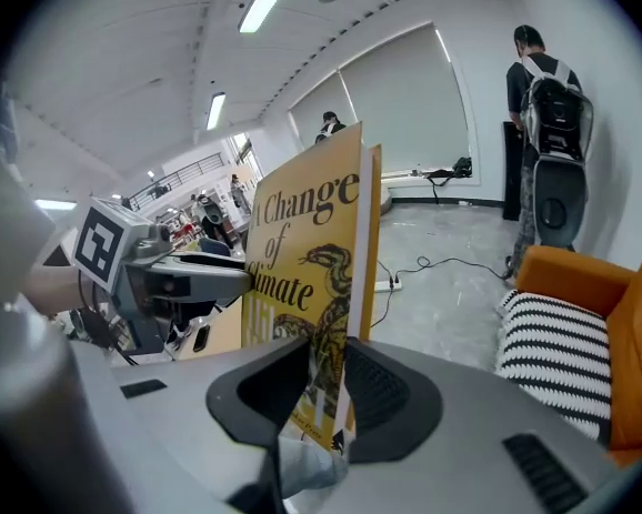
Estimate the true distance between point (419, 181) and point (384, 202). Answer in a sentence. They're about 0.62 m apart.
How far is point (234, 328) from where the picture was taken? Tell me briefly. 0.73 m or so.
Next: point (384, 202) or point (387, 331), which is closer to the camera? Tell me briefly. Closer: point (387, 331)
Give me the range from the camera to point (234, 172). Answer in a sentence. Its depth is about 4.77 m.
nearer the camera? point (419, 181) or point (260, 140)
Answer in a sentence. Point (419, 181) is nearer.
